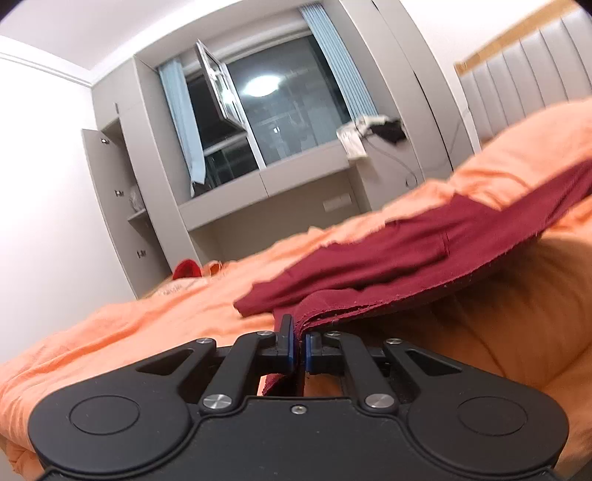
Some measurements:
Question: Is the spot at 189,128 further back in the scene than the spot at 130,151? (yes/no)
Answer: Yes

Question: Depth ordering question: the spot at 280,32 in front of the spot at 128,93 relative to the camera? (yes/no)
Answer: No

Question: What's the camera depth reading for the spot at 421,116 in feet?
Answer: Approximately 6.1 ft

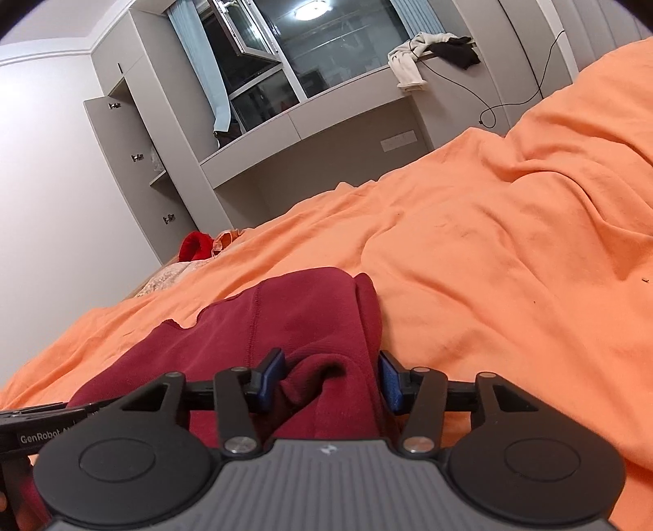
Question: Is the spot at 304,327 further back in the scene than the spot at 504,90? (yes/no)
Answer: No

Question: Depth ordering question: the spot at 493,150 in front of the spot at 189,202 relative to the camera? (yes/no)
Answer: Yes

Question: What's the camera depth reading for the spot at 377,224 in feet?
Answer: Approximately 1.3 ft

